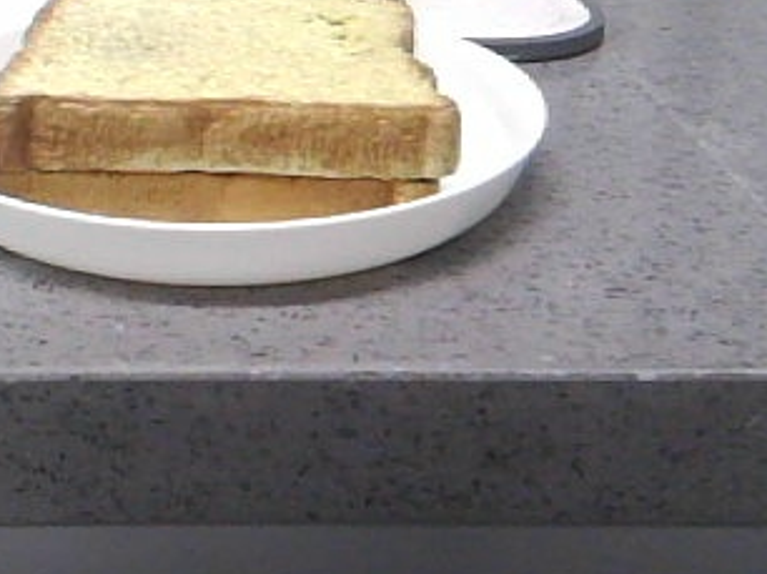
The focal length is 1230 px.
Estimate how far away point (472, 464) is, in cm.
26.8
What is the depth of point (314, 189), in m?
0.297
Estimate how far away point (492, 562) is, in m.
0.304
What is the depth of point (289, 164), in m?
0.295
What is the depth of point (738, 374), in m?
0.260
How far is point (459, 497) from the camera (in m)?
0.272
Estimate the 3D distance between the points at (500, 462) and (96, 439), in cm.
8.7
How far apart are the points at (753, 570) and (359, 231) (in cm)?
13.5
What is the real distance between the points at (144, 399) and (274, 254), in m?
0.044
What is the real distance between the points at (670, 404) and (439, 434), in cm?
4.9
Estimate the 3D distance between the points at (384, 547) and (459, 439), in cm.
5.1
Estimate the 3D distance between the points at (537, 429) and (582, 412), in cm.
1.0
